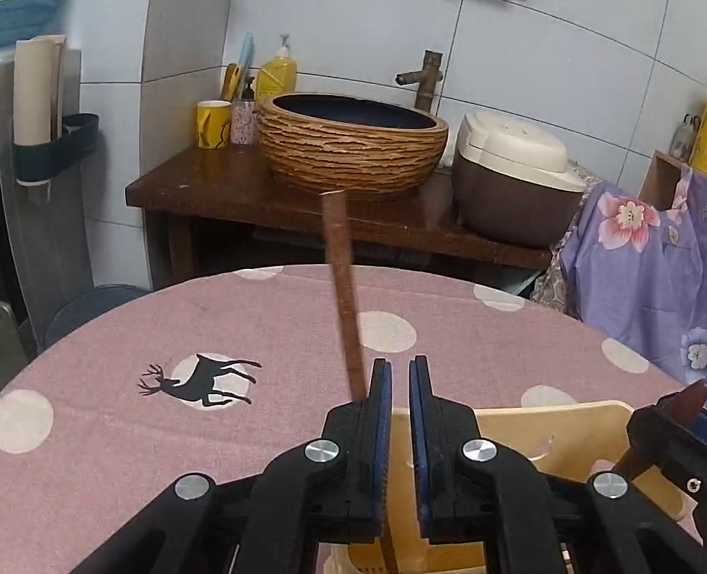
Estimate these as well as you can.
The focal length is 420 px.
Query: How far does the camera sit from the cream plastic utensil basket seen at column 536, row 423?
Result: It's roughly 6.7 in from the lens.
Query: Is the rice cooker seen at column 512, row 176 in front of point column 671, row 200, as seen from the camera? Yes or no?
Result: yes
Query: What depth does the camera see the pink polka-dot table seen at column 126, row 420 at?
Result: Approximately 11.8 in.
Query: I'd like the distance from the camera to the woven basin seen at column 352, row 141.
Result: Close to 25.9 in.
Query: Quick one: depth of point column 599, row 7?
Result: I'd estimate 31.6 in.
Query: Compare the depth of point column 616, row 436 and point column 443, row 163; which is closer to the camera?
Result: Point column 616, row 436.
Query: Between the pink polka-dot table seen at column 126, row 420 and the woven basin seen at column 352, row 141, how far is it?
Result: The distance is about 21.0 in.
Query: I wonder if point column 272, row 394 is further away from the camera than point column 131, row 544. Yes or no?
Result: yes
